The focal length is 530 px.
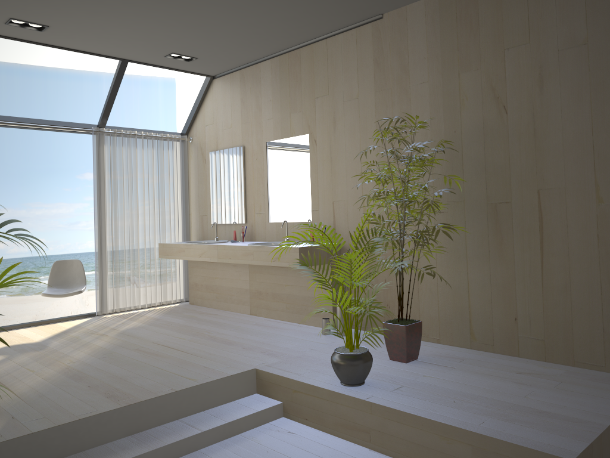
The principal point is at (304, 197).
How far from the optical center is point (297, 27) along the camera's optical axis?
4.81m

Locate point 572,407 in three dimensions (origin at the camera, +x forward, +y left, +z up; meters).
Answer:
(2.74, -1.39, -1.09)

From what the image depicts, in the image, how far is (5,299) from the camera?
14.2m

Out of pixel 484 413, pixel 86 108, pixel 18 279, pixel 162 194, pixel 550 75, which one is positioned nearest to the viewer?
pixel 18 279

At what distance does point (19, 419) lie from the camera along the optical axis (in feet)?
9.31

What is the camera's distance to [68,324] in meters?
5.49

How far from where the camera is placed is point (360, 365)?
3126 mm

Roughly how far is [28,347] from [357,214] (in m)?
3.06

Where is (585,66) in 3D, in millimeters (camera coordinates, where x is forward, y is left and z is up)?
(3390, -1806, 840)

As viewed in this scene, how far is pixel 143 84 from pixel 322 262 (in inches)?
523

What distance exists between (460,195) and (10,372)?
353 cm

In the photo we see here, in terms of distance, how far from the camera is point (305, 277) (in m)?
5.04

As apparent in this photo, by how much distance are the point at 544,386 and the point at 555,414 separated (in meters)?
0.43

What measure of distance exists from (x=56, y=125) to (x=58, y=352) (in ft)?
8.35

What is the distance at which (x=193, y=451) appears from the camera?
9.74 ft

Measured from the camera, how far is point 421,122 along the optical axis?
3.66 metres

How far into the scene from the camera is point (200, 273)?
6.33 meters

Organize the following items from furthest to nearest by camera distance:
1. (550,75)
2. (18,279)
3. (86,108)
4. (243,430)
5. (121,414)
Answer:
(86,108) → (550,75) → (243,430) → (121,414) → (18,279)

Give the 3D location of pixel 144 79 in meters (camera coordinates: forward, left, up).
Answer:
(16.30, 4.96, 3.63)

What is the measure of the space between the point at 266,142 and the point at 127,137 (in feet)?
5.61

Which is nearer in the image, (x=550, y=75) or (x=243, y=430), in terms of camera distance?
(x=243, y=430)

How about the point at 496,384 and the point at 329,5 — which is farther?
the point at 329,5

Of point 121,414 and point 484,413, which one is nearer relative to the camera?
point 484,413
